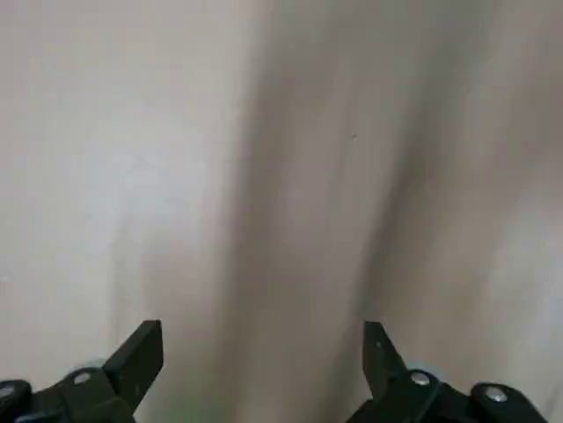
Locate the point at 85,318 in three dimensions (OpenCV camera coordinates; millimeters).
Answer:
(-284, 147, 488)

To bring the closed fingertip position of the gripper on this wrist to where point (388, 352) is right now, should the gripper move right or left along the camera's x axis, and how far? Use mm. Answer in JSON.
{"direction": "right", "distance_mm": 43}

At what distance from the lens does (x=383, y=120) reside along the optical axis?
1.437ft

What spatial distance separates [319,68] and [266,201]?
0.18 m

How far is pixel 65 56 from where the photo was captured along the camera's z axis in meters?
0.38

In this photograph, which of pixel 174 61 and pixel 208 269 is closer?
pixel 174 61

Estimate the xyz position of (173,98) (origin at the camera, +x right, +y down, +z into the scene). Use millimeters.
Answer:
(-130, -141, 405)

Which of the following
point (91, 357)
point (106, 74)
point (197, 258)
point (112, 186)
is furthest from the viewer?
point (91, 357)

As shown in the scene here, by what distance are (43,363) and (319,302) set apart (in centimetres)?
42.2

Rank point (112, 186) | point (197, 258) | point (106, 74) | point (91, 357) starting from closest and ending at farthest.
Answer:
point (106, 74)
point (112, 186)
point (197, 258)
point (91, 357)

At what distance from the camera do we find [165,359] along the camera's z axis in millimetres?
524

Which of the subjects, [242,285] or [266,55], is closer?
[266,55]

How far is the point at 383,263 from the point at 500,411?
433 mm

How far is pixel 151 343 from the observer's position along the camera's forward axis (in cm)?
13.2

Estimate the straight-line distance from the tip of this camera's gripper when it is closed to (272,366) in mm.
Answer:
436

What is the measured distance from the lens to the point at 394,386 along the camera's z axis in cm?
9.7

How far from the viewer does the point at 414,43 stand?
41.2 centimetres

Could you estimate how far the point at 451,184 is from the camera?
0.48 m

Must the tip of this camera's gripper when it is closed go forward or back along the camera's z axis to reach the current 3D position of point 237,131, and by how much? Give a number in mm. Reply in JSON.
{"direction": "forward", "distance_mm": 269}

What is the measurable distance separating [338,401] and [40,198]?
551mm

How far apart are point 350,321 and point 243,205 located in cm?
25.2

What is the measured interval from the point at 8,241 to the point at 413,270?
564mm

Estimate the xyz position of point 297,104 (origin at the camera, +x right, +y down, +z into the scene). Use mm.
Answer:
(18, -138, 422)

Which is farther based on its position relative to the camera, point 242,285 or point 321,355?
point 321,355

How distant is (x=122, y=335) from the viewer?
502mm

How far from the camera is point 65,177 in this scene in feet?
1.39

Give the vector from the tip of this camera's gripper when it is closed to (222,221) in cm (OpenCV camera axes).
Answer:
(-7.4, -4.4, 30.5)
